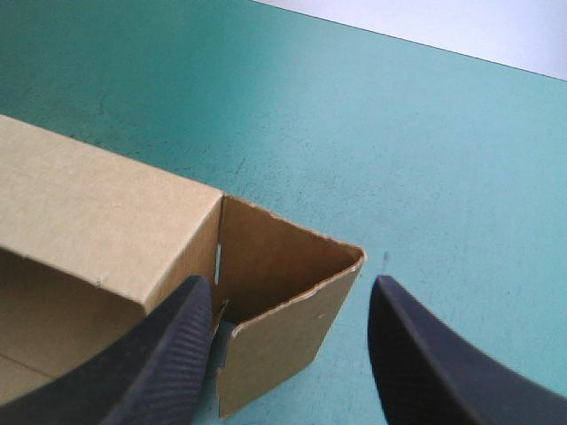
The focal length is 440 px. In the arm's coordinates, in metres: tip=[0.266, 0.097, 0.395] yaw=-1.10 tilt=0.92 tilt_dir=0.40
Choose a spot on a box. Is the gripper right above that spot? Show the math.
Box: pixel (104, 230)
Going straight down, the gripper lands at: (248, 416)
Gap right in the image ≈ -0.096 m
Gap up in the image ≈ 0.080 m
Image right, in the arm's axes = (cos(yaw), sin(yaw)) = (cos(-1.10), sin(-1.10)) = (0.454, -0.891)
Image up, in the arm's axes = (-sin(yaw), cos(yaw)) = (0.891, 0.454)
Move = gap right · image right + gap up · image up = -0.096 · (0.454, -0.891) + 0.080 · (0.891, 0.454) = (0.028, 0.122) m
New position = tip + move = (0.266, 0.097) + (0.028, 0.122) = (0.294, 0.219) m
Length of the move = √(0.028² + 0.122²) = 0.125 m
Lined up (within 0.02 m)? 0.125 ≥ 0.02, so no
